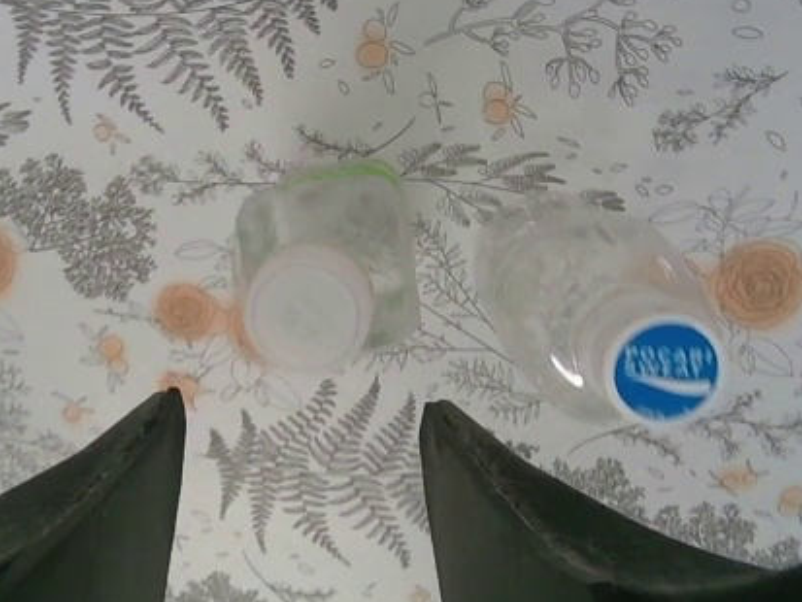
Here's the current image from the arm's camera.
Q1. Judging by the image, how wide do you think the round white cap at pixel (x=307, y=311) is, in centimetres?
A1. 3.3 cm.

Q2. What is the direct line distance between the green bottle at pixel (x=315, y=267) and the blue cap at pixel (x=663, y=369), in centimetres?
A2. 8.7 cm.

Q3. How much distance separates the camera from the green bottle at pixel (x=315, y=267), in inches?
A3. 7.4 in.

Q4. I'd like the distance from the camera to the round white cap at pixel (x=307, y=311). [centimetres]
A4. 19.2 cm.

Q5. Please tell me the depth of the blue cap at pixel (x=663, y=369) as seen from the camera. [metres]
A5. 0.182 m.

